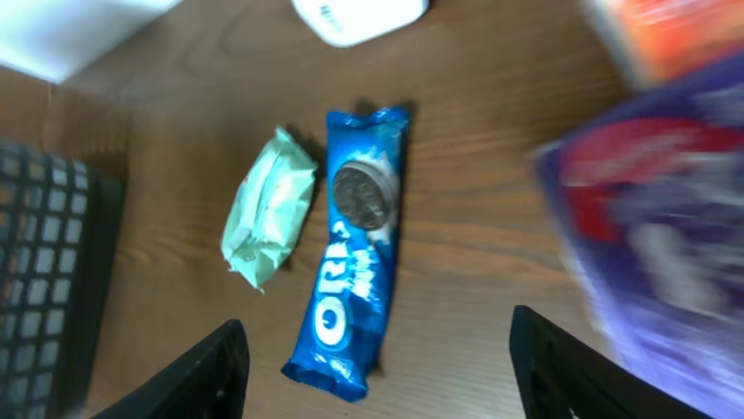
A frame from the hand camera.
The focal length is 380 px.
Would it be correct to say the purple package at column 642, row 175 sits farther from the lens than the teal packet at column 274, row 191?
No

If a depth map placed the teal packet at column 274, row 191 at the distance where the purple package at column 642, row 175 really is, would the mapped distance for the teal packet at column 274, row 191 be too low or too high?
Too low

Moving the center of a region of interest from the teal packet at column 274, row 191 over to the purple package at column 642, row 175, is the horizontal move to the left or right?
Right

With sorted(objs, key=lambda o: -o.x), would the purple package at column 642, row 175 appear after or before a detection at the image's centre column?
Before

